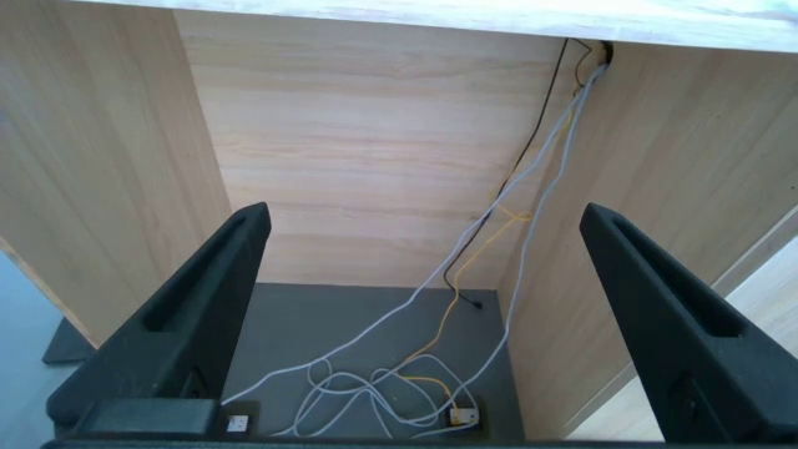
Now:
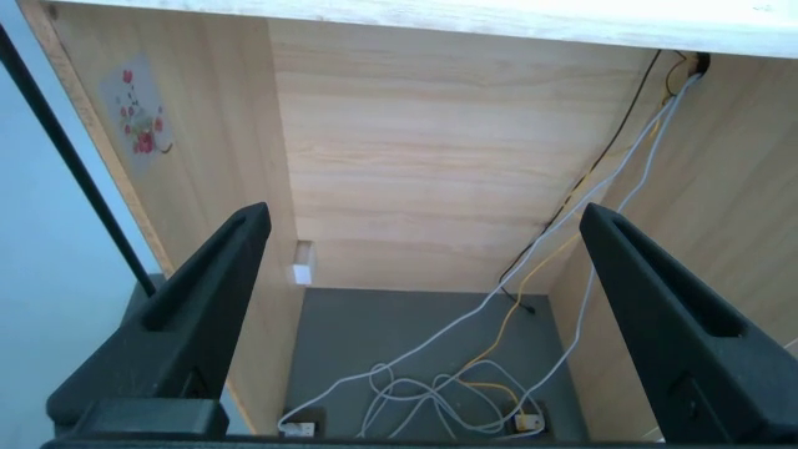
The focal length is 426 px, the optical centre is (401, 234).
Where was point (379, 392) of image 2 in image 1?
[315, 385]
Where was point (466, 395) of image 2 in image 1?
[403, 389]
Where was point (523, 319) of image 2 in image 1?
[467, 314]
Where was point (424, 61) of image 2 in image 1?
[335, 54]
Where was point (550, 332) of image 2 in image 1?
[494, 327]
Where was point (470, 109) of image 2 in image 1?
[388, 101]
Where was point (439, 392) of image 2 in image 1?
[376, 386]
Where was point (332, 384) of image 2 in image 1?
[269, 377]
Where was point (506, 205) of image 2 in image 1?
[440, 198]
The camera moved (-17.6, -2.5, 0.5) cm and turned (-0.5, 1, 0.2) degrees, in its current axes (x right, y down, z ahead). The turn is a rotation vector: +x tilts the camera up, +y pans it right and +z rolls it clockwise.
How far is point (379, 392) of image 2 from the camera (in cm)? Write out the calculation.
Same point in image 1: (315, 385)
Lens distortion: small
Without the rotation = (315, 385) rotated by (0.5, -1, -0.2) degrees = (308, 382)
Shift in x = 308 - 379 = -71 px
Pixels from centre = 308 - 401 = -93 px
Depth = (focal length * move right - pixels from centre * move ahead) / shift = (426 * (-17.6) - (-93) * 0.5) / (-71) = (-7497.6 - (-46.5)) / (-71) = -7451.1 / (-71) = 104.9 cm
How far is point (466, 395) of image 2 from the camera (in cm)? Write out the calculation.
Same point in image 1: (403, 389)
Lens distortion: small
Without the rotation = (403, 389) rotated by (0.5, -1, -0.2) degrees = (396, 385)
Shift in x = 396 - 466 = -70 px
Pixels from centre = 396 - 401 = -5 px
Depth = (focal length * move right - pixels from centre * move ahead) / shift = (426 * (-17.6) - (-5) * 0.5) / (-70) = (-7497.6 - (-2.5)) / (-70) = -7495.1 / (-70) = 107.1 cm
